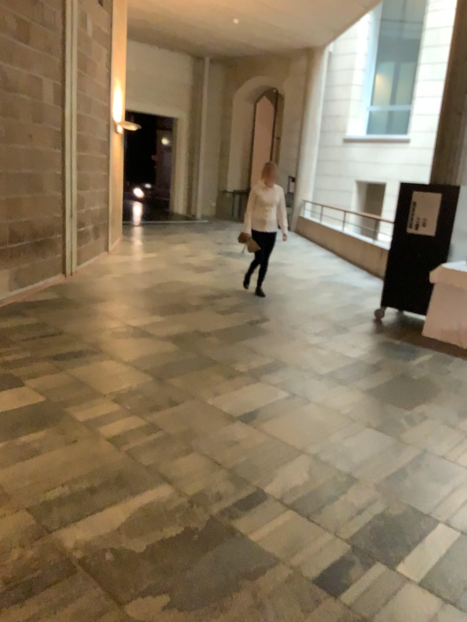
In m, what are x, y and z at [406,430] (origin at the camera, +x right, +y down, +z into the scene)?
(1.08, 0.76, 3.31)

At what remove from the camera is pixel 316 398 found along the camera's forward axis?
145 inches

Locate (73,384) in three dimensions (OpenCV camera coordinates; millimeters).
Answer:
(-1110, 514, 3598)

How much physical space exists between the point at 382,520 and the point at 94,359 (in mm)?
2502

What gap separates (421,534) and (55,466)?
174cm

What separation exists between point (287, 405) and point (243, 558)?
5.00ft

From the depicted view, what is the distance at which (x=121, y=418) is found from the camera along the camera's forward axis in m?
3.17

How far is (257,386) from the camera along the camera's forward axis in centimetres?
381

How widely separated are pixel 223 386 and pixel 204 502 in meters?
1.39

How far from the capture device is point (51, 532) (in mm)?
2148

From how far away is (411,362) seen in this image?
15.0 ft

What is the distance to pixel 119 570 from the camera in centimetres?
197

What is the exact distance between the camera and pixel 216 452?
287cm

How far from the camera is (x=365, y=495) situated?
2562 millimetres

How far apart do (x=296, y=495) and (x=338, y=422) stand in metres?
0.90

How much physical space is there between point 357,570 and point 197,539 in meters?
0.65

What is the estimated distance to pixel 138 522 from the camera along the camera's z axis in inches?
88.3

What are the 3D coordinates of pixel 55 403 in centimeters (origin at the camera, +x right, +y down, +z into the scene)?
(-112, 59, 329)
